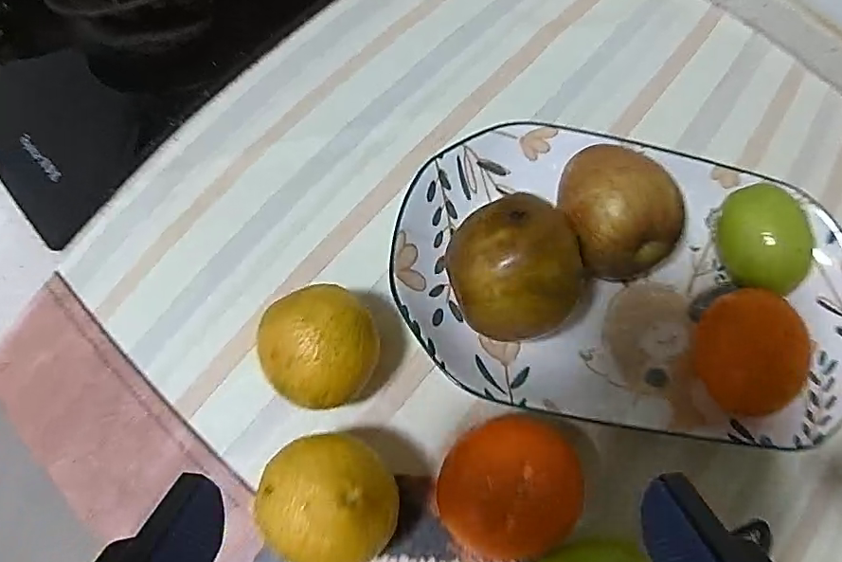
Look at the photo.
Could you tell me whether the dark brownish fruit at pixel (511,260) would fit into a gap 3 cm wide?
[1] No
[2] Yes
1
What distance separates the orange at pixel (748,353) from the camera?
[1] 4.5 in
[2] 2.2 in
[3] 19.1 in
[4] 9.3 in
4
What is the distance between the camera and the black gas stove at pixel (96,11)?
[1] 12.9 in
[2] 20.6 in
1
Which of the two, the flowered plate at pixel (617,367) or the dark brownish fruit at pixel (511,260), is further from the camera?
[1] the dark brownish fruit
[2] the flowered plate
2
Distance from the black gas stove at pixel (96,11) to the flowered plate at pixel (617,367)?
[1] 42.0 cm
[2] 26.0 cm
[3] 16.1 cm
1
